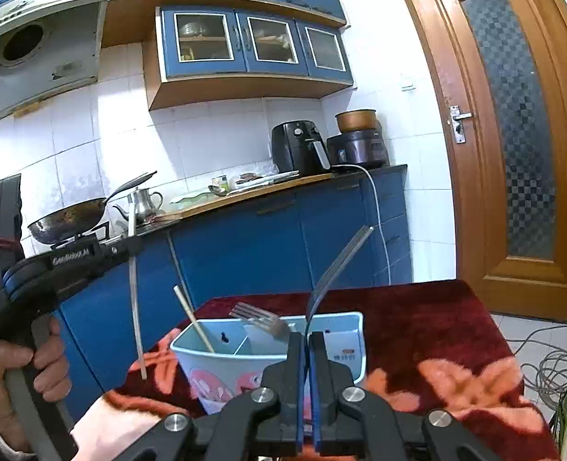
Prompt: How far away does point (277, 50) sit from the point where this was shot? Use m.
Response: 1.168

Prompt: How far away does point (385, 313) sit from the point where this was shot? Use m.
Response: 0.409

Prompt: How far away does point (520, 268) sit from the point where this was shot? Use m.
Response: 0.954

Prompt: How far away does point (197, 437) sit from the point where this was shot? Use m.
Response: 0.060

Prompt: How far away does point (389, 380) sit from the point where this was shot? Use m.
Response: 0.268

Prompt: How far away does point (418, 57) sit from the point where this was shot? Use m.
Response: 1.133

